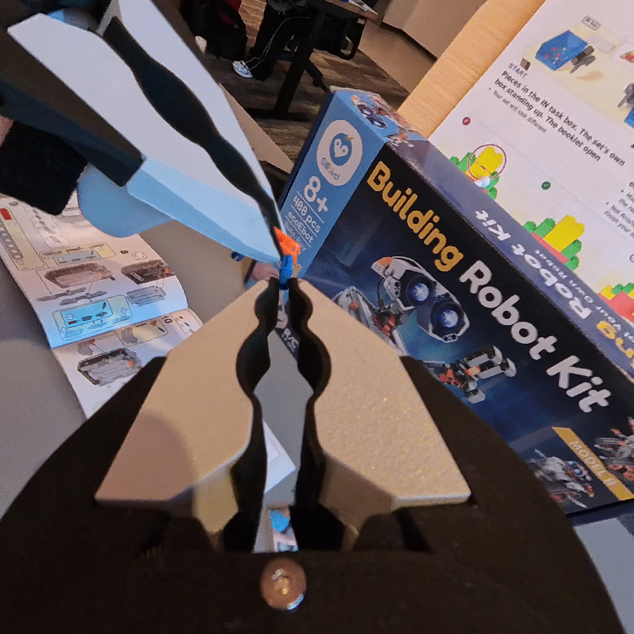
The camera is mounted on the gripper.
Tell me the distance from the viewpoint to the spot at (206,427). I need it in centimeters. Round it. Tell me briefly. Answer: The depth is 8 cm.
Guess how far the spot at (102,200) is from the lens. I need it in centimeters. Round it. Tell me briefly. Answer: Estimated at 14 cm.
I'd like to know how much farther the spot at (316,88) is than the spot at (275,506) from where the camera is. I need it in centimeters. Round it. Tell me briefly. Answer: Depth difference is 287 cm.
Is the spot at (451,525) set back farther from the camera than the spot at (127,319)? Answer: no
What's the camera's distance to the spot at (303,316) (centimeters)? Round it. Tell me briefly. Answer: It's 12 cm away.
